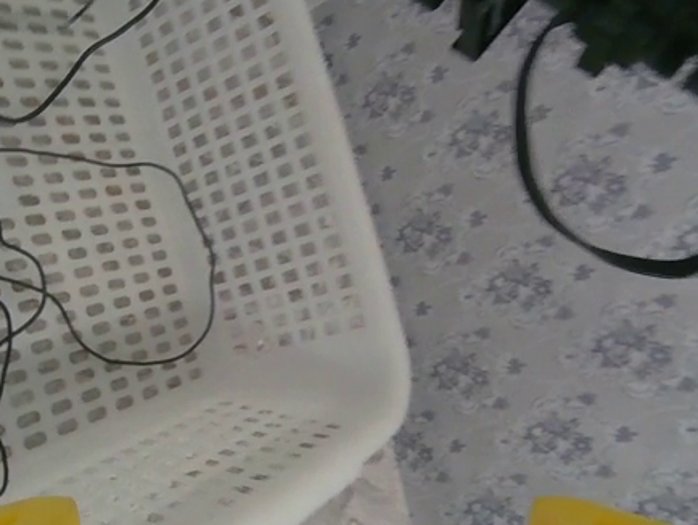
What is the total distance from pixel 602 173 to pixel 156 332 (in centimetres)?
31.0

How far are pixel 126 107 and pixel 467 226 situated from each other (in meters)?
0.272

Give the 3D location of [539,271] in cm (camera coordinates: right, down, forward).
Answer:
(13.7, 0.7, 47.1)

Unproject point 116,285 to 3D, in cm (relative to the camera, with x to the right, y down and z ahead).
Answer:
(-11.7, 1.2, 30.9)

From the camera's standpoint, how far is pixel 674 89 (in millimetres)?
414

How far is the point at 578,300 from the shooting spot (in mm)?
457

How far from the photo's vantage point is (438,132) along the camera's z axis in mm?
507

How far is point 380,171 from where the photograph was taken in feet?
1.773

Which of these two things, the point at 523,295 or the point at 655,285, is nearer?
the point at 655,285

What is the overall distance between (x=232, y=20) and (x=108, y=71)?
0.073 meters

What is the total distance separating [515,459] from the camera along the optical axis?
0.493 m

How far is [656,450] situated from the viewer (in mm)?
435

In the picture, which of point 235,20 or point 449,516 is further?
point 449,516

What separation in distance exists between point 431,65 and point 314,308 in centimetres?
25.9

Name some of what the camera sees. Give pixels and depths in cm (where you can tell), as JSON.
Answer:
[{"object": "thin black cables", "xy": [209, 293]}, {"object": "white basket", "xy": [338, 231], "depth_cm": 32.5}]

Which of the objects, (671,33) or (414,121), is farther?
(414,121)

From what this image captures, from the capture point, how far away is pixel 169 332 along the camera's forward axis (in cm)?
32.9

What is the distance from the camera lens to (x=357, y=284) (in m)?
0.323
